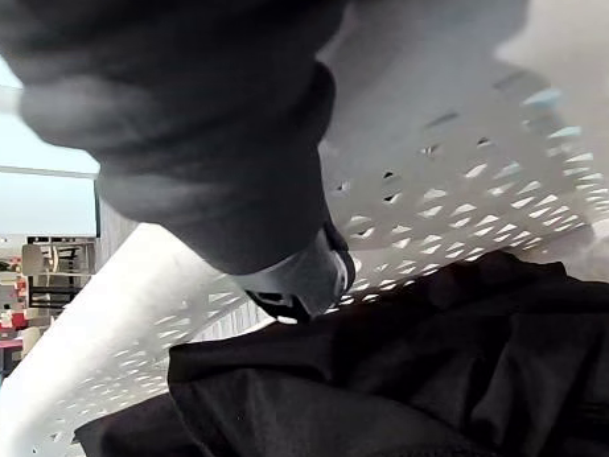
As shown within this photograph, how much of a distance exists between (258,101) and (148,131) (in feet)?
0.05

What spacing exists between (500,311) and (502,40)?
0.12 m

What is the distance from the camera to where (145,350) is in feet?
0.49

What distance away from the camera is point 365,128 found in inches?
3.16

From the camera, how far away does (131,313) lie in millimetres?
126

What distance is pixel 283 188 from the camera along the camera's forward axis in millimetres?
72

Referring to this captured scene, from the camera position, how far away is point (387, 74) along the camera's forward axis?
2.82 inches

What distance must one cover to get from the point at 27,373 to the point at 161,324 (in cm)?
7.6

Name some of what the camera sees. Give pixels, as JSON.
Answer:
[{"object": "black cloth", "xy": [444, 410]}]

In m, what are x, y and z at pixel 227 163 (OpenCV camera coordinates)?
(-0.012, -0.010, 0.062)

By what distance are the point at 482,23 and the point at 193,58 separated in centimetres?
5.0

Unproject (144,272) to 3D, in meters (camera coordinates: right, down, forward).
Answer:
(-0.044, 0.012, 0.113)

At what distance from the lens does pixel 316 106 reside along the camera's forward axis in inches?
2.43

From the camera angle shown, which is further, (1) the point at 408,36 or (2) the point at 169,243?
(2) the point at 169,243

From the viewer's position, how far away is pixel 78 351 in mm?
146

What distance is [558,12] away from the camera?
0.214 ft

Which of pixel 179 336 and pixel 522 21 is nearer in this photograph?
pixel 522 21

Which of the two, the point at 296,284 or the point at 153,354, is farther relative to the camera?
the point at 153,354
